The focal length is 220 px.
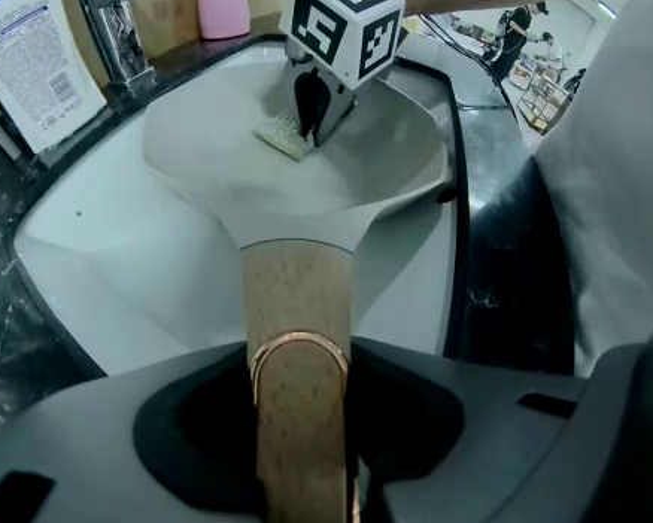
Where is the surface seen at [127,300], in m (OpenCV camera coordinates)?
(-0.147, 0.034, 0.131)

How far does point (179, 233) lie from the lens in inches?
6.32

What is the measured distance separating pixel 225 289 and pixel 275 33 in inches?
16.11

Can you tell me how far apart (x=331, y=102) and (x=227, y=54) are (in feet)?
0.587

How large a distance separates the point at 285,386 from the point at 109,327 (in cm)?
14.5

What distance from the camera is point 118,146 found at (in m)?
0.149

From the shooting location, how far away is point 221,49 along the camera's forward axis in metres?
0.209

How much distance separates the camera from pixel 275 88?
25.6 cm

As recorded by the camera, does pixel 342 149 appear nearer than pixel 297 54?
No

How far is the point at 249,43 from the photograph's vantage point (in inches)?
9.46

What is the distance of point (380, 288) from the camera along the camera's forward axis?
0.504 feet

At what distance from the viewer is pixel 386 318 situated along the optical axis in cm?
14.5

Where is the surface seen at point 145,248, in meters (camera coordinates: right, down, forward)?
(-0.148, -0.007, 0.150)

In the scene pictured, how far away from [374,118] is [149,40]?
0.352m

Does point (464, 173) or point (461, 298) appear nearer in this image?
point (461, 298)

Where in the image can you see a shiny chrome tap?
[117,6]

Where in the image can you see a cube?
[346, 18]

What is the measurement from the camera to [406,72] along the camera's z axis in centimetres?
25.7

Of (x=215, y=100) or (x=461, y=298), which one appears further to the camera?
(x=215, y=100)
